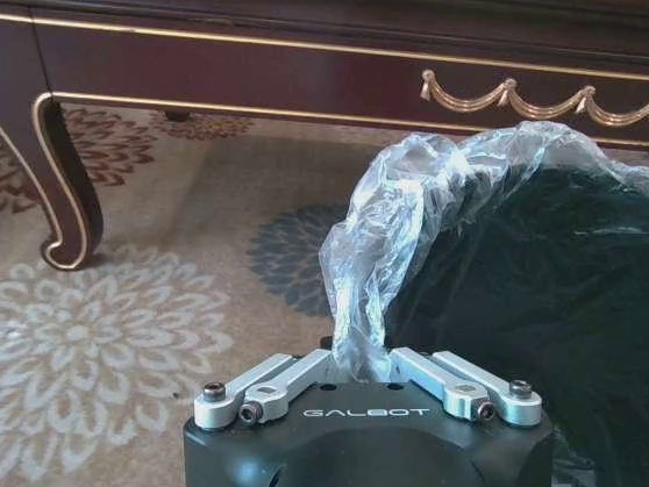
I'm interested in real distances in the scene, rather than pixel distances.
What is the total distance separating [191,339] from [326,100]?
40.5 centimetres

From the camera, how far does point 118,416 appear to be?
1.922ft

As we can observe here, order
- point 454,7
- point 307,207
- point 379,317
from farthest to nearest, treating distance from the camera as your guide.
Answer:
point 307,207, point 454,7, point 379,317

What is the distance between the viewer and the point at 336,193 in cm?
109.6

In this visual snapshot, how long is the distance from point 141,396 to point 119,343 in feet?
0.352

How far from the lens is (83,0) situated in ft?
1.784

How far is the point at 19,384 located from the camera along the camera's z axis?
2.005 ft

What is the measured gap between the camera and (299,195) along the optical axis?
3.514 feet

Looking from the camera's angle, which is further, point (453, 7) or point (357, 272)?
point (453, 7)

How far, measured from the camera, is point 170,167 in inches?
44.31

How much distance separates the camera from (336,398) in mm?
152

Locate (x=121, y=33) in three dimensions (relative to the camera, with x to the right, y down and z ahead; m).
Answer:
(-0.254, -0.263, 0.567)

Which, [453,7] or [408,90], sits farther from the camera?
[408,90]

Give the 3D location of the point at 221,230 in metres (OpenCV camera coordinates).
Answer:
(-0.209, -0.026, 0.931)

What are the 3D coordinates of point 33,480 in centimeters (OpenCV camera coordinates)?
(-32.8, 26.7, 51.6)

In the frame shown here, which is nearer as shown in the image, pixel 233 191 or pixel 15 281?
pixel 15 281

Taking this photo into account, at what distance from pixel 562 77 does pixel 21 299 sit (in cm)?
87.2

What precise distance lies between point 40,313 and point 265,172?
60.2 centimetres

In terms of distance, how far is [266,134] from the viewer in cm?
134.2

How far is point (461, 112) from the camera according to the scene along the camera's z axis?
63.2cm

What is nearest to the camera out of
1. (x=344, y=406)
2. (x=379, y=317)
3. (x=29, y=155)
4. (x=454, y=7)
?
(x=344, y=406)

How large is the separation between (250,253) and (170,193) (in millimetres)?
287

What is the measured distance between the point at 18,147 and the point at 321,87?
0.452 meters
